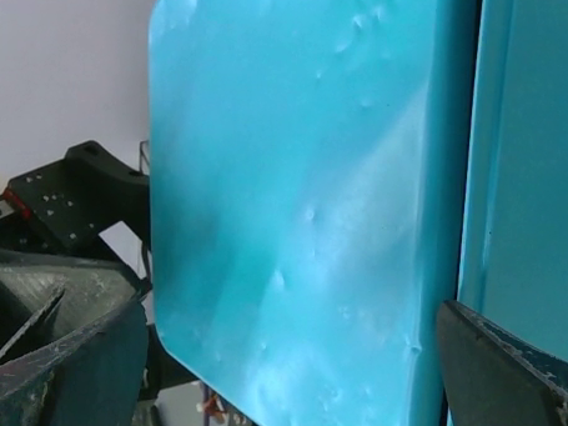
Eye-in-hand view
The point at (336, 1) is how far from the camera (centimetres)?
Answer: About 16.5 centimetres
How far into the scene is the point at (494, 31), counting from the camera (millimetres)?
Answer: About 130 millimetres
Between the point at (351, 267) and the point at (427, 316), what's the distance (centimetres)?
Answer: About 3.0 centimetres
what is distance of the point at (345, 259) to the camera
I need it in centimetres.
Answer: About 16.9 centimetres
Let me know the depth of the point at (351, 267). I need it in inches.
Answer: About 6.6 inches
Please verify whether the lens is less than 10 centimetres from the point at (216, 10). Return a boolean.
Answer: False
